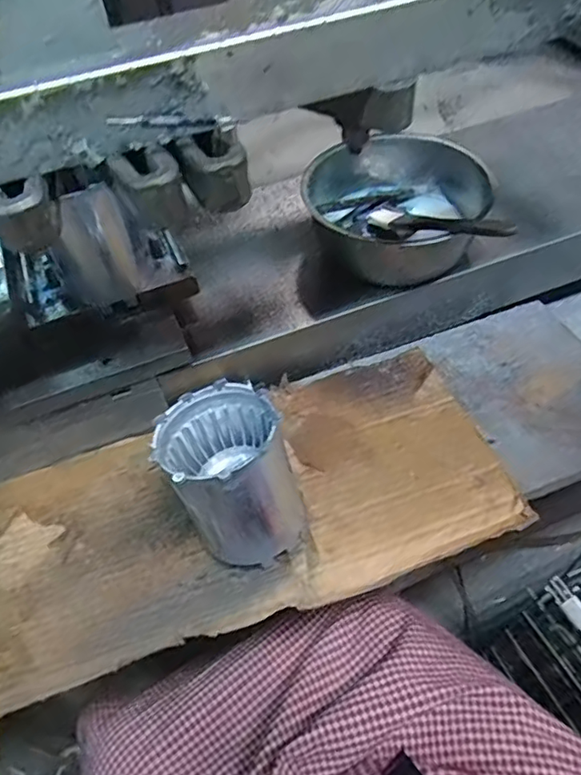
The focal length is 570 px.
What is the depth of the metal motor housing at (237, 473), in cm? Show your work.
Edge pixels: (186, 394), (287, 552)
Actual size ≈ 15.2 cm
Size in the image = √((287 − 186)² + (552 − 394)²) = 188 px
Depth = focal length × actual size / size in the image = 570 × 15.2 / 188 = 46.1 cm
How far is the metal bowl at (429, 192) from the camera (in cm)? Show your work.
Edge pixels: (300, 195), (494, 195)
Actual size ≈ 20.8 cm
Size in the image = 494 − 300 = 194 px
Depth = focal length × actual size / size in the image = 570 × 20.8 / 194 = 61.1 cm
